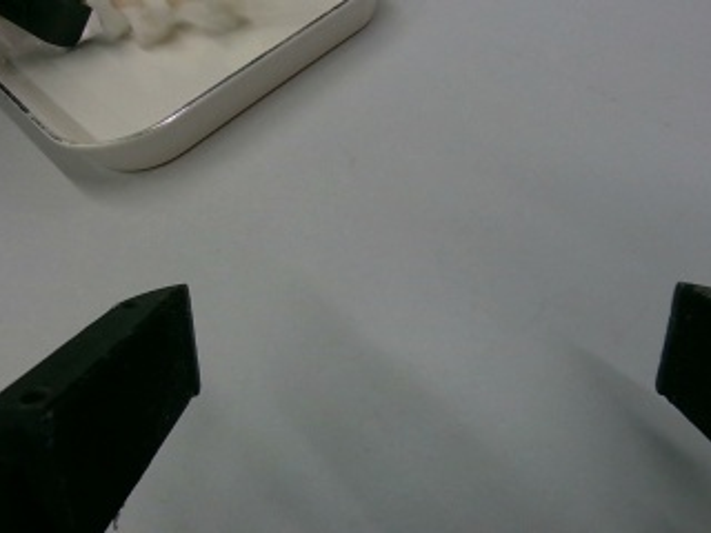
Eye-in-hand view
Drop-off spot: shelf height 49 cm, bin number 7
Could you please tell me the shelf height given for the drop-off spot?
49 cm
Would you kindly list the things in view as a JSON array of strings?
["white tray", "pale lumpy pieces", "dark gripper fingers", "dark object at the top left", "light grey surface"]
Are the camera and the spot at pixel x=667, y=345 less than 20 centimetres apart? (Y/N)
Y.
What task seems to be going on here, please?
Possibly handling the pale pieces on the tray
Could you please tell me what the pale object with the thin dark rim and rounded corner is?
It is a shallow, white tray.
Please give distance of the table at x=534, y=143 from the spot at pixel x=149, y=254. Report lengths in cm. Say it as you would aloud.
Thirteen centimetres.
